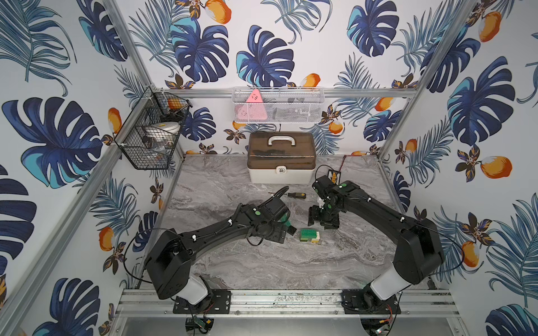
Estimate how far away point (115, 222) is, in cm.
74.5
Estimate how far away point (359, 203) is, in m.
0.568
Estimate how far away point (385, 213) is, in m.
0.520
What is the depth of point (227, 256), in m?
0.872
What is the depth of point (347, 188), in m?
0.625
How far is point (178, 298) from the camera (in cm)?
76.4
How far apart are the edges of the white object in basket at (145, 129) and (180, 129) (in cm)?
12.2
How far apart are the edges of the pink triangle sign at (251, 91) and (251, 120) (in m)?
0.122
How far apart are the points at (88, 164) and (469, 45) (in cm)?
129.9
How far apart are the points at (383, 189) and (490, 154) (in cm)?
46.9
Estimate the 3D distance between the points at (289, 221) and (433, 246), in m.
0.566
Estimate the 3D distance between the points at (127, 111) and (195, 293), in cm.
68.4
